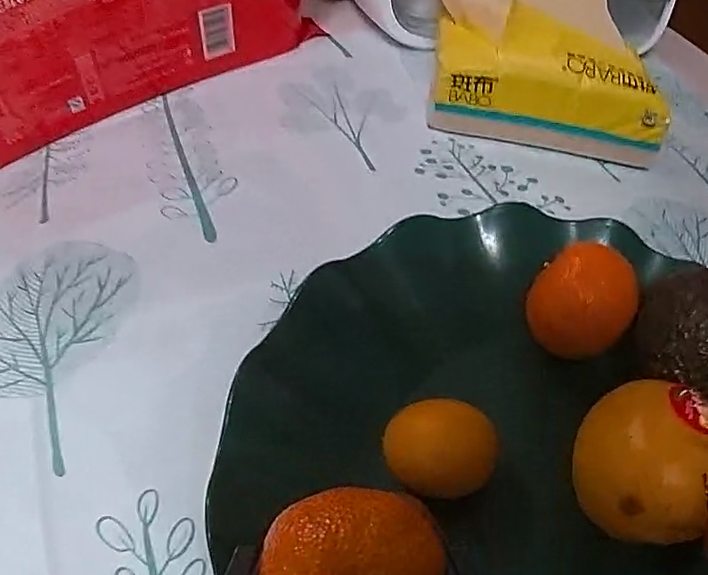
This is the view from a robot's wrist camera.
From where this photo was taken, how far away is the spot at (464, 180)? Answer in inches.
11.0 in
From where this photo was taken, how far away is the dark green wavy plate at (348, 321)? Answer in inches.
7.7 in
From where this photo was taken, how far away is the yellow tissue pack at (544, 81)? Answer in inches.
10.6 in
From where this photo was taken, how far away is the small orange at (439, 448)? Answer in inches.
6.0 in
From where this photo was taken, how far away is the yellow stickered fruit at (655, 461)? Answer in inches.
5.0 in
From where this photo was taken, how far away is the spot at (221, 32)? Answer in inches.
13.0 in
